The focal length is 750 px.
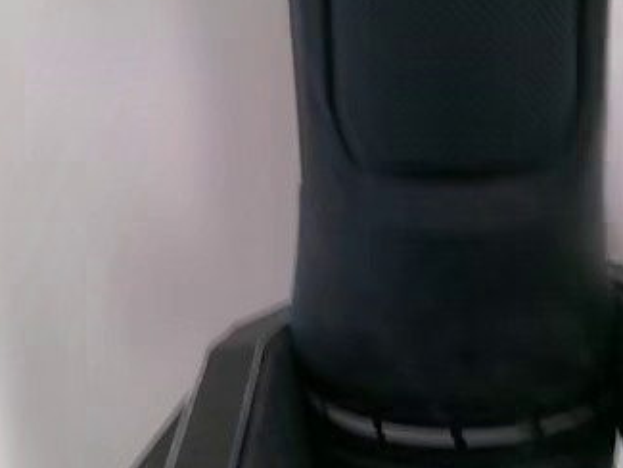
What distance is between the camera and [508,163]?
0.068 meters

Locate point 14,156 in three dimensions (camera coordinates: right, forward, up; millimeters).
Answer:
(-47, 125, 12)

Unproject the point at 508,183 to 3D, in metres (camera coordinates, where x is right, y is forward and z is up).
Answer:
(0.018, 0.069, 0.005)

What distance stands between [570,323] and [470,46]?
2.9cm

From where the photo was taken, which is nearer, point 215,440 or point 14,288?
point 215,440

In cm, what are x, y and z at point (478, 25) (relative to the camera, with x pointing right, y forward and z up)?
(1.5, 6.6, 1.8)

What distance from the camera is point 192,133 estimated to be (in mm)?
110

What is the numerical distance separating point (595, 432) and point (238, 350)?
39 millimetres

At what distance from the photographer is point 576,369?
0.245 feet

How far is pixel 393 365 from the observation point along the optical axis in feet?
0.247

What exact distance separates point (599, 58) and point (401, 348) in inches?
1.34

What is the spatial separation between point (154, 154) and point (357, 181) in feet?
0.165

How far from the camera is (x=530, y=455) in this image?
7.6 cm

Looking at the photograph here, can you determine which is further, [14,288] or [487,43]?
[14,288]

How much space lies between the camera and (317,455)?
0.085 meters

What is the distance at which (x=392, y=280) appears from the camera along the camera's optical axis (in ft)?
0.239

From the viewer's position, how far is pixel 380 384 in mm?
76

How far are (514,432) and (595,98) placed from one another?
0.112ft

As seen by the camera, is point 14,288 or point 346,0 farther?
point 14,288

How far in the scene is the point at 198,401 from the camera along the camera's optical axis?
73mm
